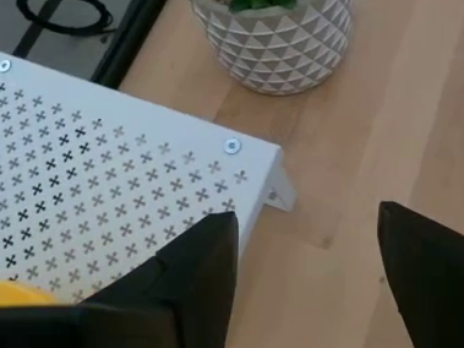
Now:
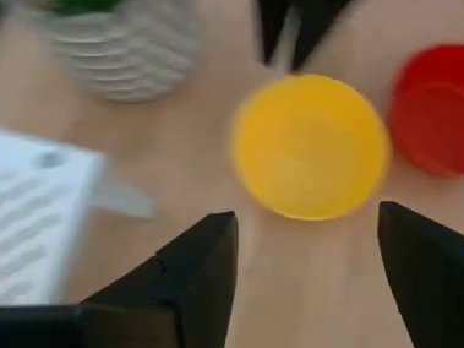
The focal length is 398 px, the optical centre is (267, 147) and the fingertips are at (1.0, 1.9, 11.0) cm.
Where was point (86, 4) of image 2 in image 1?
out of view
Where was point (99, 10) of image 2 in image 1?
[276, 4]
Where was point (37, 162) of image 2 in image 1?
[222, 146]
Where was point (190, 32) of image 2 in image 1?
[343, 26]
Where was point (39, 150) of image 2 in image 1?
[225, 134]
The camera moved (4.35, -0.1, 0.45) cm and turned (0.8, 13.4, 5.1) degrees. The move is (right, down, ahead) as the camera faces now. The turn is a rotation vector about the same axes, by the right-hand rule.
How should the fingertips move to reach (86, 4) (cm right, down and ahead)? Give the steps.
Same point in image 1: out of view, so can't triangulate
Depth by eye: about 24.7 cm
Right of the camera: about -11.4 cm
Down from the camera: about -9.0 cm
From the fingertips = (right, down, depth) - fingertips = (-11.4, -9.0, 24.7) - (1.0, 1.9, 11.0) = (-12.4, -10.9, 13.7) cm
Would closing now pinch that exact spot? no
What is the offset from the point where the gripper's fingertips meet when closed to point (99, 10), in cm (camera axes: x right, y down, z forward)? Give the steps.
Same point in image 1: (276, 4)
Lens distortion: small
Corrected for the turn = (276, 4) rotated by (-0.8, -13.4, -5.1) degrees = (169, 11)
Disparity in x = 169 - 99 = 70 px
Pixels from centre = 169 - 267 = -98 px
Depth = (focal length * move right - pixels from centre * move ahead) / disparity = (398 * 4.35 - (-98) * 0.45) / 70 = (1731.3 - (-44.1)) / 70 = 1775.4 / 70 = 25.4 cm
Right of the camera: about -10.8 cm
Down from the camera: about -8.8 cm
From the fingertips = (right, down, depth) - fingertips = (-10.8, -8.8, 25.4) - (1.0, 1.9, 11.0) = (-11.8, -10.7, 14.4) cm
Would closing now pinch that exact spot? no
